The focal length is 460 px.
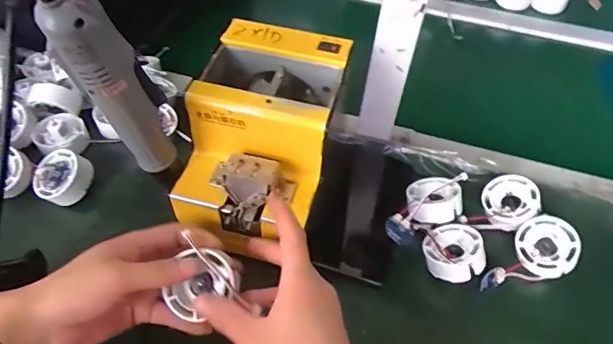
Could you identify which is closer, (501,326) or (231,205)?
(231,205)

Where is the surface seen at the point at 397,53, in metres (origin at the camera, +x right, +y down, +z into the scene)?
(0.090, -0.118, 0.458)

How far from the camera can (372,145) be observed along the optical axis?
0.548 m

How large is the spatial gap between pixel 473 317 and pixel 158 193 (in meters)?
0.352

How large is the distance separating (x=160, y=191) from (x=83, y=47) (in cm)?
24.1

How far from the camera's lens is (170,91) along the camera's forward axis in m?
0.576

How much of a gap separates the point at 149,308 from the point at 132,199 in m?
0.159

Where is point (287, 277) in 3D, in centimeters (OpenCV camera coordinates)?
(-1.3, 7.3, 31.8)

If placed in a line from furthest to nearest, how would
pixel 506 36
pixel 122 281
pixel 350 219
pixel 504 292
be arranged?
pixel 506 36
pixel 350 219
pixel 504 292
pixel 122 281

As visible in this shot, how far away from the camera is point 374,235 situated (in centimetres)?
69.7

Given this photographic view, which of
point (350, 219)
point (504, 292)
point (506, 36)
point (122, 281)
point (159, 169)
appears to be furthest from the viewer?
point (506, 36)

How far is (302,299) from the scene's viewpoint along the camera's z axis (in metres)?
0.312

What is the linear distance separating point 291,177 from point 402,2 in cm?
18.6

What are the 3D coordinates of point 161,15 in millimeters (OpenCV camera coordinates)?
(-232, -251, 740)

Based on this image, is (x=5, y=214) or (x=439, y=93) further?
(x=439, y=93)

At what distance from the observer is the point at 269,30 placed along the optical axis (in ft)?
1.465

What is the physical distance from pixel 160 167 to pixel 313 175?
0.437 ft

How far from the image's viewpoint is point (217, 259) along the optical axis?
0.357 meters

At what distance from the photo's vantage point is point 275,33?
0.444 meters

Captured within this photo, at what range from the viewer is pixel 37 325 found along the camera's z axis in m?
0.322

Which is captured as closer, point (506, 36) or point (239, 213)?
point (239, 213)

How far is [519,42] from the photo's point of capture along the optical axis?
84.1cm

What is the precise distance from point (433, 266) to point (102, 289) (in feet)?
0.928
